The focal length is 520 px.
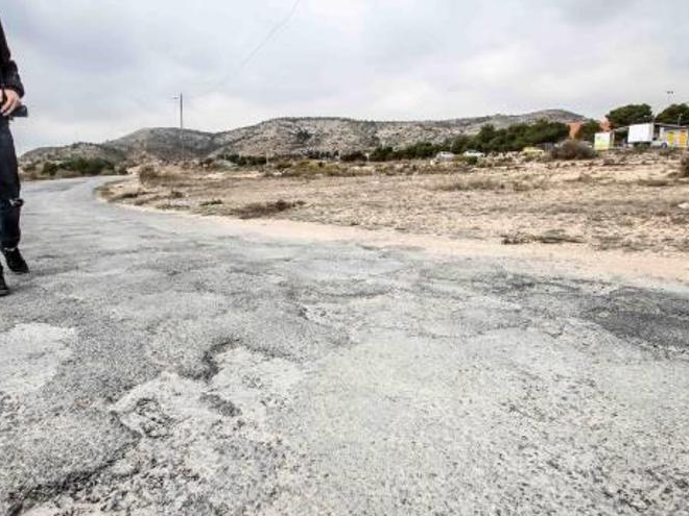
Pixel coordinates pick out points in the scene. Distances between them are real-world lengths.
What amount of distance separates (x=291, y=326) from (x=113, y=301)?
3.38 ft

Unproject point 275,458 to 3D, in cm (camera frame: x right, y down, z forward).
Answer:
(-17, 49, 127)

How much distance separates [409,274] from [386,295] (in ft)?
2.01

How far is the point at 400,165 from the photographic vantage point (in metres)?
33.5

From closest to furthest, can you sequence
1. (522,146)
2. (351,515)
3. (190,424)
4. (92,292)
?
(351,515), (190,424), (92,292), (522,146)

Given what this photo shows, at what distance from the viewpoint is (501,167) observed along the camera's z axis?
23.0 metres

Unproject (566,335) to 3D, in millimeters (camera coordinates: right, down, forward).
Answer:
(916, 320, 2218)

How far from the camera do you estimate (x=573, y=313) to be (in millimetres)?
2540

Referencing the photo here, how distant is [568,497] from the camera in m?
1.15

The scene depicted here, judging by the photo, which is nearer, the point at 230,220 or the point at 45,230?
the point at 45,230

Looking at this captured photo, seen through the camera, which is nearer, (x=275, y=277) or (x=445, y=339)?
(x=445, y=339)

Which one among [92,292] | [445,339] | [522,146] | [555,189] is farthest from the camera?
[522,146]

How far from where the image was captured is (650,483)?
1209 millimetres

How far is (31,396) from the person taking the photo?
156 centimetres

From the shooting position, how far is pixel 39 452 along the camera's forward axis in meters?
1.26

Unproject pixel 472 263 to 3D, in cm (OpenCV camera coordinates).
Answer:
(92, 4, 384)

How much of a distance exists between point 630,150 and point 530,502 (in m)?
43.7

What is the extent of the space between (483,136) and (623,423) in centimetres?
6433

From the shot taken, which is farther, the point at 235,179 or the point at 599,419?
the point at 235,179

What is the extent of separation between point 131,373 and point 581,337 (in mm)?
1758

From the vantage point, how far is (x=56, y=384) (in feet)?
5.41

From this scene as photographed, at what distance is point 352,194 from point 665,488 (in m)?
12.2

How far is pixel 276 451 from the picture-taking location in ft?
4.26
